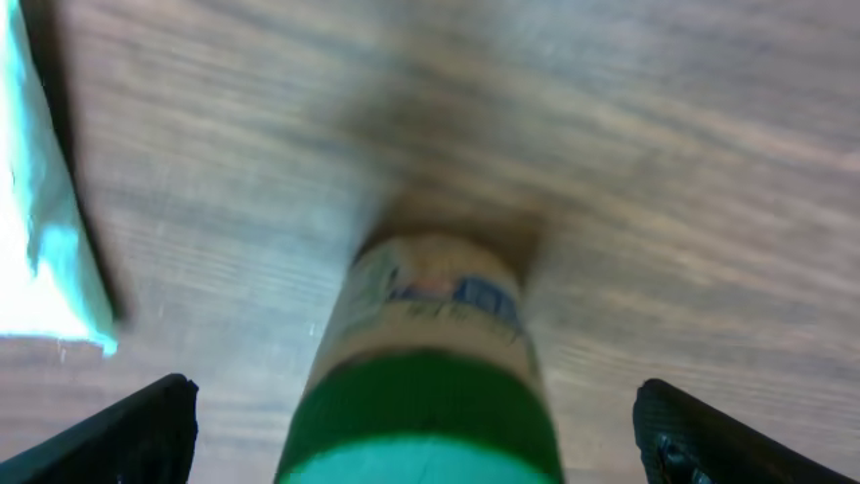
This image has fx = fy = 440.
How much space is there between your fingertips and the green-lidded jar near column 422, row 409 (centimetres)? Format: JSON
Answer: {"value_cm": 1.0}
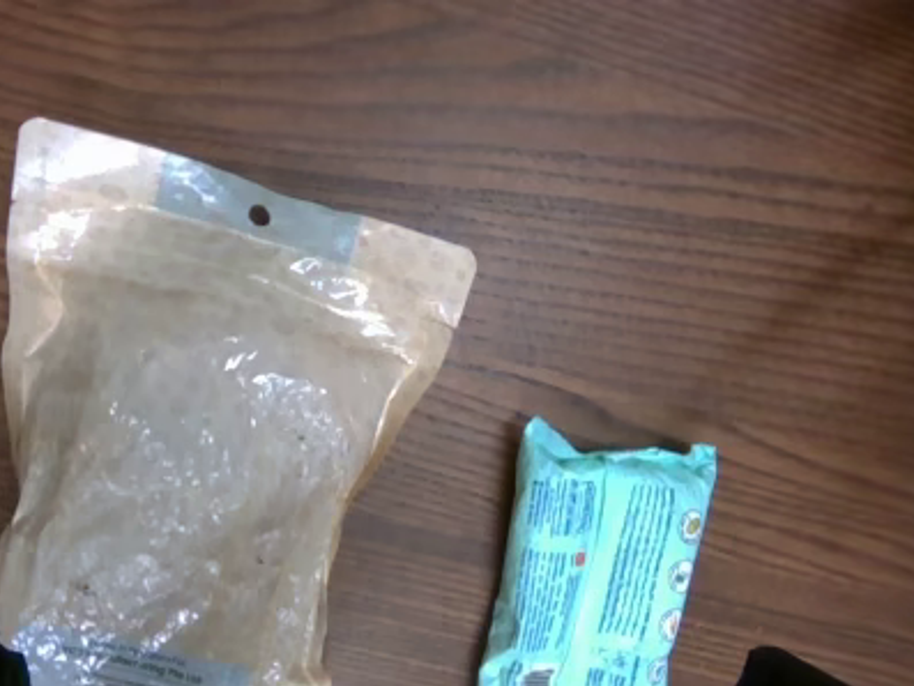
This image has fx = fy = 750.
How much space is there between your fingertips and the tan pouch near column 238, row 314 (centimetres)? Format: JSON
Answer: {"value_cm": 17.5}
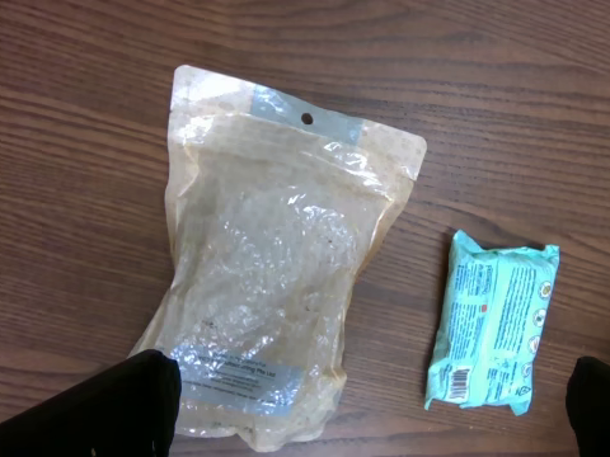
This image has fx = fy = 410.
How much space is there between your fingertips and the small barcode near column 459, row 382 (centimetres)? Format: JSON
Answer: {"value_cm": 21.6}
